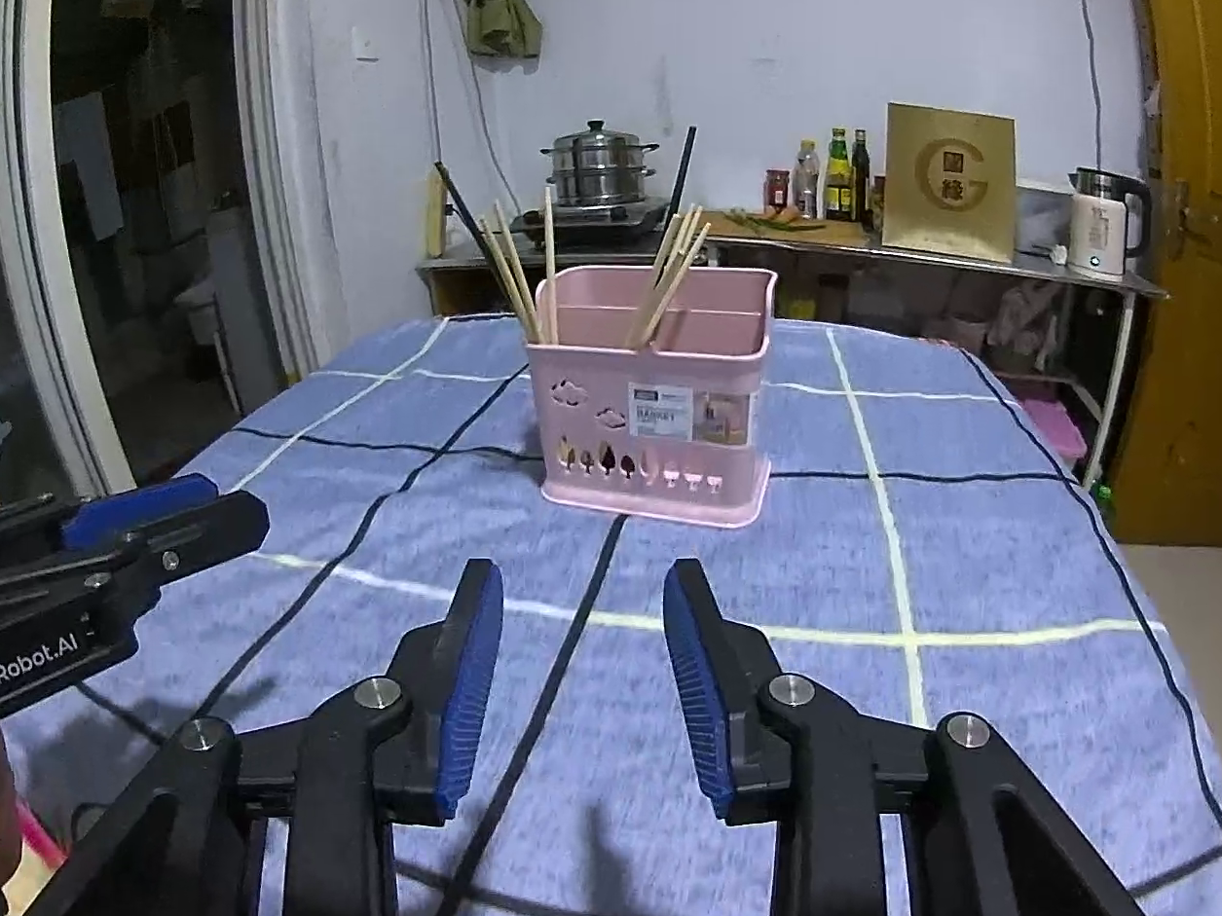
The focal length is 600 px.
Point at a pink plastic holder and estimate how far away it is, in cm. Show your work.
Pixel: (649, 430)
Edges: (533, 392), (757, 399)
Apparent span = √((757 - 533)² + (399 - 392)²) = 224 px
Real span ≈ 13.7 cm
Distance from the camera = focal length · real span / apparent span = 600 · 13.7 / 224 = 36.7 cm
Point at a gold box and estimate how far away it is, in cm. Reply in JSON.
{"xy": [947, 163], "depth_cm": 95.1}
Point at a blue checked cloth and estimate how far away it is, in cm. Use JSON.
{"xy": [611, 909], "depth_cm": 15.9}
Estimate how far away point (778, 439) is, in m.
0.449
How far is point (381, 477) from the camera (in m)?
0.438
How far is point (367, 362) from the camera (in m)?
0.695
